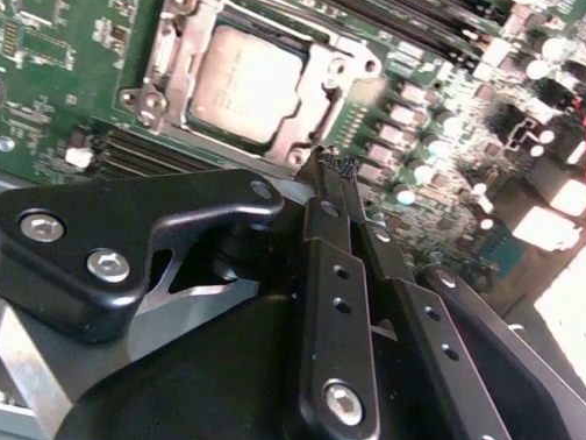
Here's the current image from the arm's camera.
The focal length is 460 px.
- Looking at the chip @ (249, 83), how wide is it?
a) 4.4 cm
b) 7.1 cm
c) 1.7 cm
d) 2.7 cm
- a
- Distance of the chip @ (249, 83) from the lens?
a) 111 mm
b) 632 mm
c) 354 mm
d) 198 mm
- d
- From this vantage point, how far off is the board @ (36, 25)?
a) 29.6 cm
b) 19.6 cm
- b
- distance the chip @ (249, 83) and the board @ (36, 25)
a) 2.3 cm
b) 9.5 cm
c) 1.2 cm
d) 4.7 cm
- b
